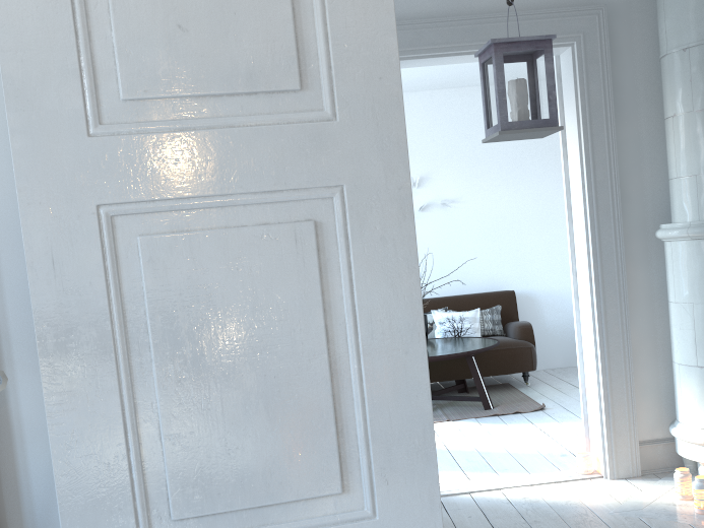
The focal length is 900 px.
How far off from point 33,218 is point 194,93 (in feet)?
1.11

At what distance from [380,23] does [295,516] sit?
34.9 inches

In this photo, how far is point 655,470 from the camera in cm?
480

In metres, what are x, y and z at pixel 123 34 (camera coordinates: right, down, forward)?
(-0.38, -0.38, 1.53)

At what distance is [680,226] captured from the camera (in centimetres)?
440

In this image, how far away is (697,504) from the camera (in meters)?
4.05

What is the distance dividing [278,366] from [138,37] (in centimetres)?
60

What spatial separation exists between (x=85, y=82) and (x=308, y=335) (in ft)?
1.84

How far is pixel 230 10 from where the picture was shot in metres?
1.56

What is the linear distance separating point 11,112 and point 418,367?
808mm

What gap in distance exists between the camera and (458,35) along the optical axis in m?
4.70

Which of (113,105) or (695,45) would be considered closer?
(113,105)

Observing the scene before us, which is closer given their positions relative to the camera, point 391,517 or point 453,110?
point 391,517

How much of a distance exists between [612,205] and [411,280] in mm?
3377

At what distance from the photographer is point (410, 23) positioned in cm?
468

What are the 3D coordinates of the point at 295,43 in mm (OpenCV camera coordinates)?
(-97, -380, 1586)

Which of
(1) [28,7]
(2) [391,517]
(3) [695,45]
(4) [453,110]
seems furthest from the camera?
(4) [453,110]

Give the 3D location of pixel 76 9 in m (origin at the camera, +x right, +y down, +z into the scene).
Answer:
(-0.45, -0.41, 1.52)

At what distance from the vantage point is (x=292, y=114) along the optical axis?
62.5 inches

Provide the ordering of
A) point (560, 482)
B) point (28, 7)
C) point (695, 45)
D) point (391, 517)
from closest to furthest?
point (28, 7), point (391, 517), point (695, 45), point (560, 482)

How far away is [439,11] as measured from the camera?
4.74m

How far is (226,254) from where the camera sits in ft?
5.12

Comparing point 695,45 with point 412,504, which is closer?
point 412,504
